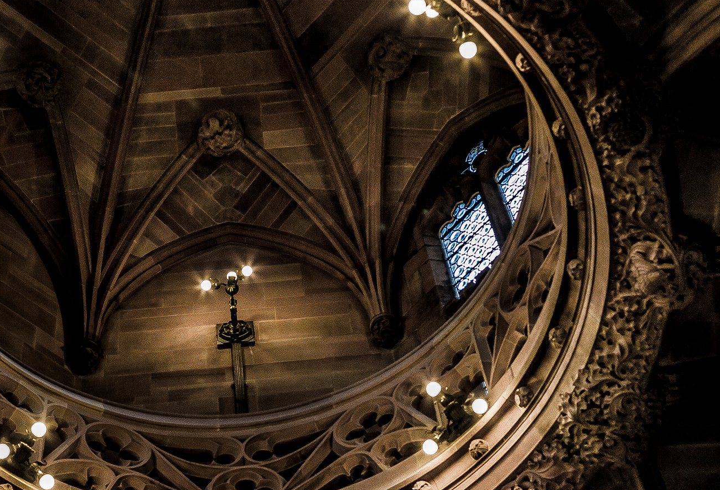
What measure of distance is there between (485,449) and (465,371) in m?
1.50

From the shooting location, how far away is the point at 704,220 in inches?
449

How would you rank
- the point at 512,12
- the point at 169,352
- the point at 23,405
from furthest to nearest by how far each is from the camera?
the point at 169,352 > the point at 23,405 > the point at 512,12

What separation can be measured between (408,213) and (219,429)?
467 cm

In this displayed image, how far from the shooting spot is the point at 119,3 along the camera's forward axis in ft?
54.2

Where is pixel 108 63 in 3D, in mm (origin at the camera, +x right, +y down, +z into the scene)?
(-3814, -2751, 16784)

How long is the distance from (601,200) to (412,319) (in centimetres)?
512

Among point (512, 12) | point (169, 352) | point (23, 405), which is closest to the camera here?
point (512, 12)

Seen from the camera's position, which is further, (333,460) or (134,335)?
(134,335)

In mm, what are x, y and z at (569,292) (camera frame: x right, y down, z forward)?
(2151, 491, 11461)

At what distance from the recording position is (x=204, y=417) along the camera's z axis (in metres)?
13.8

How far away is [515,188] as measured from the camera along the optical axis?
15.1 m

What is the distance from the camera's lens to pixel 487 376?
12.4m

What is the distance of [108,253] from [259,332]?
9.14ft

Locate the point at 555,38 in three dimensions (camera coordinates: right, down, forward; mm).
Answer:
(1786, -1894, 10229)

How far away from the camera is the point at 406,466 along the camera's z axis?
1207 cm

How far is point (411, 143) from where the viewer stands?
1677 centimetres

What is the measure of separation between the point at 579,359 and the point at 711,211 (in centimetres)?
203

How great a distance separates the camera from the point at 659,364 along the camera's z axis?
11284 mm

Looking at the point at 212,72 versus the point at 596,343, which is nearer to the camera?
the point at 596,343

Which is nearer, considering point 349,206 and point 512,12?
point 512,12

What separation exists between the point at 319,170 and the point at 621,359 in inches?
301

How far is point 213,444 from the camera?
529 inches
